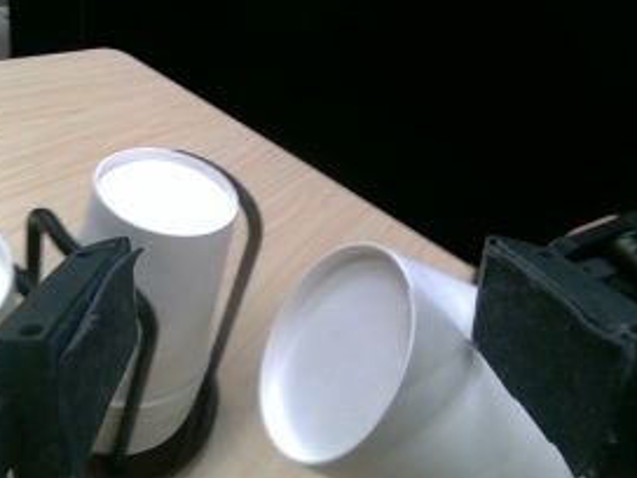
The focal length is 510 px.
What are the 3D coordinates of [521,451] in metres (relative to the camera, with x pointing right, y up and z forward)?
(0.043, -0.046, 0.115)

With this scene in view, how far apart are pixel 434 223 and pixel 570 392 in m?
0.989

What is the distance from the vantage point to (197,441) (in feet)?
0.840

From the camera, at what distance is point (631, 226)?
22.5 cm

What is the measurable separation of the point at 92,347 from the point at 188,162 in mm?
137

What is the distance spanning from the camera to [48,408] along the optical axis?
6.8cm

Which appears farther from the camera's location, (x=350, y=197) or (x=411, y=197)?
(x=411, y=197)

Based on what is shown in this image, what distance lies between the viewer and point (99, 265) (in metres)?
0.088

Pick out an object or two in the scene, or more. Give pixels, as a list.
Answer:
- tilted paper cup [366, 366]

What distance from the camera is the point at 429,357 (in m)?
0.106

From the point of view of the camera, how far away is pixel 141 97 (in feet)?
1.752

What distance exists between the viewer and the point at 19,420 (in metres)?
0.067

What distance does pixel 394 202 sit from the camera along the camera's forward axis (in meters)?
1.072

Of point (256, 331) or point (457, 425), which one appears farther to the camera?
point (256, 331)

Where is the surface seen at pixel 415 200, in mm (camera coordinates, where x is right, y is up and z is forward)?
(190, 78, 1049)

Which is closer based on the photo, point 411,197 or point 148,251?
point 148,251

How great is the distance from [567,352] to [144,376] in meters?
0.148

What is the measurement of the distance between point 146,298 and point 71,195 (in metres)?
0.252
